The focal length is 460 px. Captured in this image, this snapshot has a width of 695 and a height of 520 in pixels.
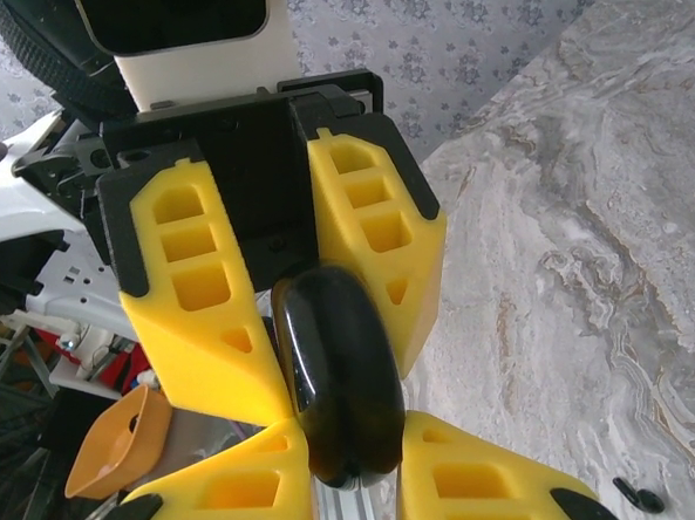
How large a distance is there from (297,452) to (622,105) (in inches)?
21.43

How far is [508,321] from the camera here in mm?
446

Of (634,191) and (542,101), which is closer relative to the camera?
(634,191)

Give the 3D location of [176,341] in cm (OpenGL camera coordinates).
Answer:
(-3.3, -1.6, -8.8)

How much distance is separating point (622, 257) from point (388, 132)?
0.358m

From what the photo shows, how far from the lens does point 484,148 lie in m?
0.616

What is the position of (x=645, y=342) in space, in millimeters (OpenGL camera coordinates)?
(229, -64, -347)

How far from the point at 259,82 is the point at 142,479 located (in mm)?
838

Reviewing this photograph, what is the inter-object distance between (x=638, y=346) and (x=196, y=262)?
366mm

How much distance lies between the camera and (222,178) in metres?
0.137

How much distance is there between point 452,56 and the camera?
2.231ft

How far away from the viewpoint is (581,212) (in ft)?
1.476

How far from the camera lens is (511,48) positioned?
688mm

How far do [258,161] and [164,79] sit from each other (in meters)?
0.034

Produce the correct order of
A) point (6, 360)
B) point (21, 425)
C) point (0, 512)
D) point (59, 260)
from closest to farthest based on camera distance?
1. point (59, 260)
2. point (0, 512)
3. point (21, 425)
4. point (6, 360)

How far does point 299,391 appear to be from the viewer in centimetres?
8.4

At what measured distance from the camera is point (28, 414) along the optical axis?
3.216 metres

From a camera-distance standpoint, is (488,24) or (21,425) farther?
(21,425)

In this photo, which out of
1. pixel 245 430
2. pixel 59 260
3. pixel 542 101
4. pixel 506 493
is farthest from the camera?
pixel 245 430

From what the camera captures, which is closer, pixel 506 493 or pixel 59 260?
pixel 506 493

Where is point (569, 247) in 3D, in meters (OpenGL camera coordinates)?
(0.214, 0.012, -0.440)

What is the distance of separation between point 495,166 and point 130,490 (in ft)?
2.621

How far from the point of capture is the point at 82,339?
129.5cm
